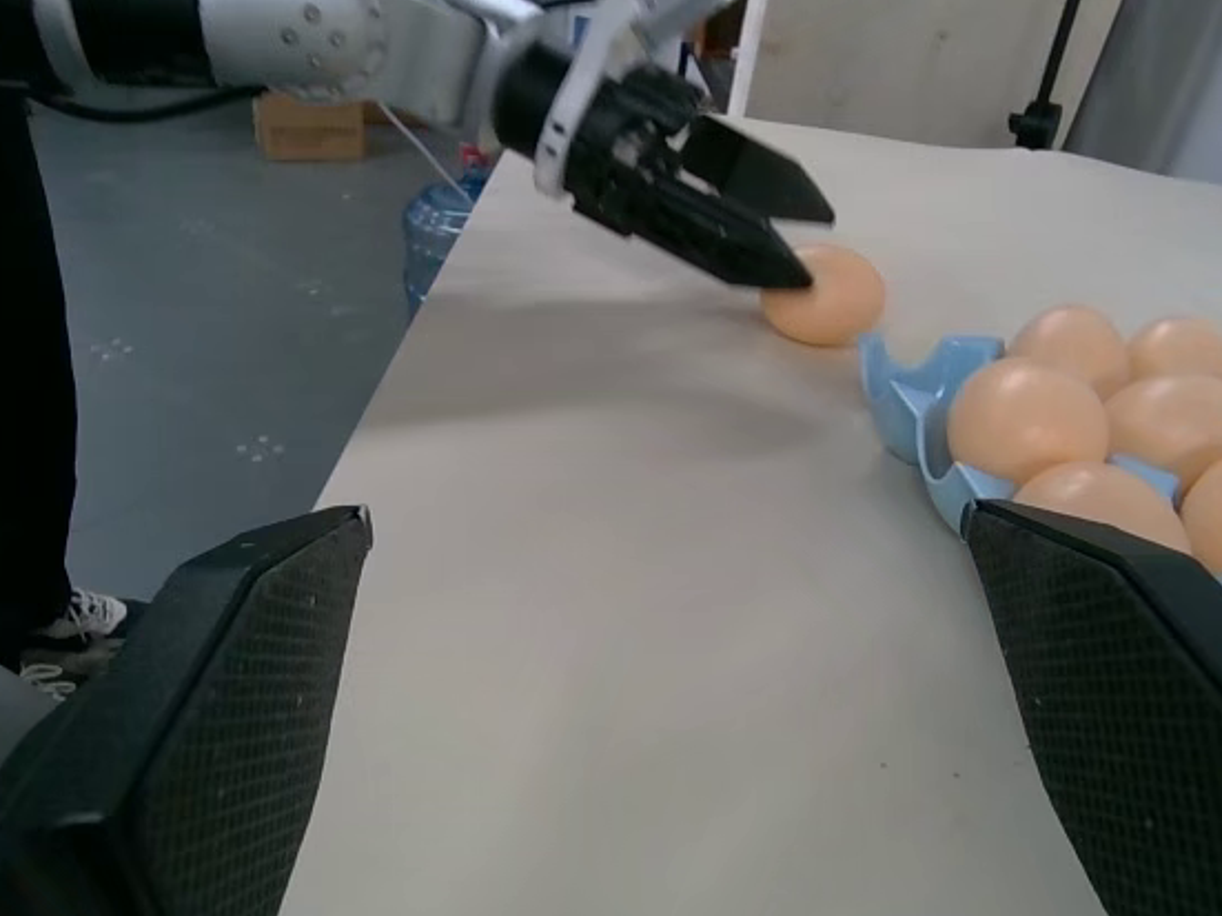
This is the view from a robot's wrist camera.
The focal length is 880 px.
In reality, the tan-orange egg at column 1023, row 418 is 43 mm wide.
The distance from the camera to the tan-orange egg at column 1023, row 418 is 239 mm.
